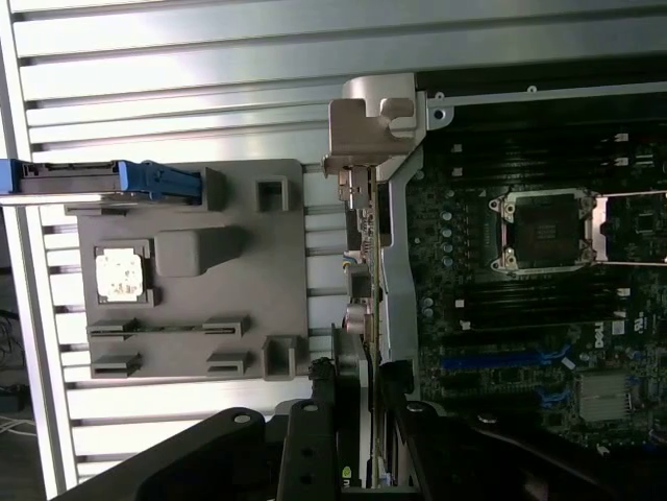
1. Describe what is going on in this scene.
A black gripper is at the bottom of the view, around an expansion card standing on edge. To the right is a dark computer motherboard, and to the left is a grey fixture with computer parts in it. Everything sits over a ribbed metallic surface.
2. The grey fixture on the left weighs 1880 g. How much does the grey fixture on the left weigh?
The grey fixture weighs 1880 g.
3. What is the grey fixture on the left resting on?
A ribbed metal surface
4. Of the motherboard located at (521, 314) and the spot at (412, 294), which lies nearer to the camera?
the spot at (412, 294)
5. quick q: the spot at (642, 401) under 30 inches from the cam?
yes
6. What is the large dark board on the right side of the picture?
A computer motherboard
